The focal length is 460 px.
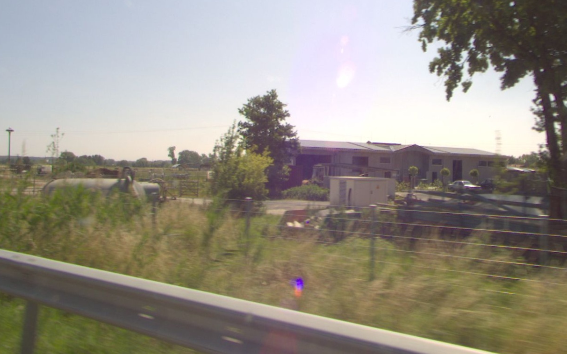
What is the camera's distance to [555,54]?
64.6 feet

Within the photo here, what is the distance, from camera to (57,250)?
281 inches

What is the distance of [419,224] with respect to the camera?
46.7ft

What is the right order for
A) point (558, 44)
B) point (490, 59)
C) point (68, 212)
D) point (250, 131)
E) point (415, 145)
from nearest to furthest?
point (68, 212) → point (558, 44) → point (490, 59) → point (250, 131) → point (415, 145)

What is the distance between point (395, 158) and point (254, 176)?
53432mm

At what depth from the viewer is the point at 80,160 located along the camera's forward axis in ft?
232

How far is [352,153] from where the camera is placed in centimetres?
6893

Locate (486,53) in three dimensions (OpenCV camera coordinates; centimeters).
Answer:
(1206, -704, 2601)

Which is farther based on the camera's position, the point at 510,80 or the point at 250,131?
the point at 250,131

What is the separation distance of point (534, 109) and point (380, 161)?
5242cm

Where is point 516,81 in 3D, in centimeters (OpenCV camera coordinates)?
(1088, -426, 2042)

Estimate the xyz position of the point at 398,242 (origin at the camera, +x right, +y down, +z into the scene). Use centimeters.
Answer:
(373, 201, 1460)

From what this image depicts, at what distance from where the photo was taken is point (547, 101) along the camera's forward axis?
816 inches

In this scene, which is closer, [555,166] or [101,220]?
[101,220]

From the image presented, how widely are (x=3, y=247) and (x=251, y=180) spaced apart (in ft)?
54.1

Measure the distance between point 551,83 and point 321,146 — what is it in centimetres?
4998

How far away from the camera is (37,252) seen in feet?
23.8

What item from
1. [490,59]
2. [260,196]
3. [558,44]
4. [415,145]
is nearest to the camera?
[558,44]

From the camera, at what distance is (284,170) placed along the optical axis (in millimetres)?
41279

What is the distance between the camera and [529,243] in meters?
11.7

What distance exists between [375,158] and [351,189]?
4483 cm

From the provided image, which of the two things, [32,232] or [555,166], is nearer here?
[32,232]

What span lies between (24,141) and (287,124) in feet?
107
